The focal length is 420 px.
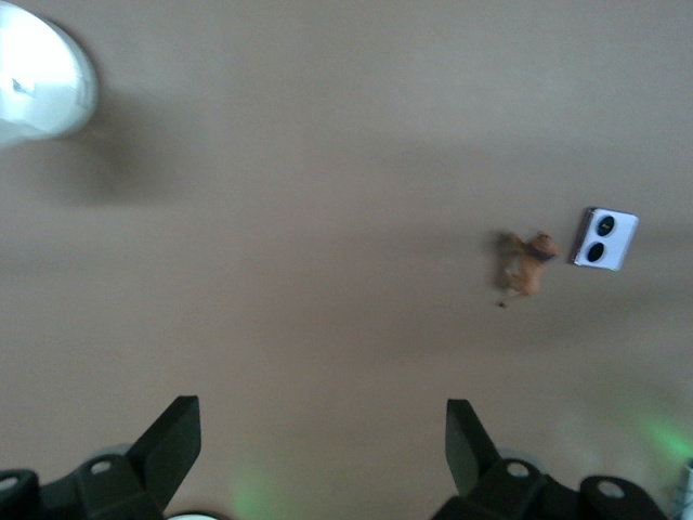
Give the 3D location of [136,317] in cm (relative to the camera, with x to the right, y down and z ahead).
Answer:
(-27.0, 6.7, 52.9)

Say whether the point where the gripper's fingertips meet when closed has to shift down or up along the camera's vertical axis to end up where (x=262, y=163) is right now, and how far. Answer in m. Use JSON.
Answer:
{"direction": "up", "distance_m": 0.182}

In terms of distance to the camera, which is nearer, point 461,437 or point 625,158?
point 461,437

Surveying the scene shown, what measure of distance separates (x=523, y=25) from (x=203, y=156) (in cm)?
41.2

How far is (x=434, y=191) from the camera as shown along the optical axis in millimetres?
549

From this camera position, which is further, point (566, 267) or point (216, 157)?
point (566, 267)

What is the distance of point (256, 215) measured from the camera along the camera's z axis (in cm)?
51.5

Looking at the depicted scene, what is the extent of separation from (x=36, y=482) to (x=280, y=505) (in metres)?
0.662

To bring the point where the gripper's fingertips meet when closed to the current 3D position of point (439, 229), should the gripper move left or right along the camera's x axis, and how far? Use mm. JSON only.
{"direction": "right", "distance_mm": 131}

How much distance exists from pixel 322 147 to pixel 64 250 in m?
0.325

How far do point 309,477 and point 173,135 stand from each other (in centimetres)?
53.9

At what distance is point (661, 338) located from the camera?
0.713 metres

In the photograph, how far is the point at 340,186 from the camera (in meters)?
0.523

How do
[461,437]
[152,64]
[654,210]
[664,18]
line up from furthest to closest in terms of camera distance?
[654,210], [664,18], [152,64], [461,437]

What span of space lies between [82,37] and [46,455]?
532 mm

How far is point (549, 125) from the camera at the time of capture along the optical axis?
1.799ft

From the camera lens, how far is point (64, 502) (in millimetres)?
99

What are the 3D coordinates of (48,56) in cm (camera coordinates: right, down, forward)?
(-28.6, -19.7, 39.5)

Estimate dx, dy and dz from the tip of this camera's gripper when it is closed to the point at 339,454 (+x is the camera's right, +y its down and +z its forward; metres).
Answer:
(-0.006, 0.239, 0.499)

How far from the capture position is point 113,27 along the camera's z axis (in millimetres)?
424

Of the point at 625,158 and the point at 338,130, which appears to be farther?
the point at 625,158

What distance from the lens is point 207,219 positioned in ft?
1.657

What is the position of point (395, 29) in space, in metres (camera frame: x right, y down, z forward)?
(0.052, -0.268, 0.476)

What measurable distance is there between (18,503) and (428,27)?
0.534 m

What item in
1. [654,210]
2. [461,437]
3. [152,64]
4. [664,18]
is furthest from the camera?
[654,210]

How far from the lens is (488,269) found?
603 mm

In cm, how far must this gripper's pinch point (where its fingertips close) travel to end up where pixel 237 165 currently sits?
39.2
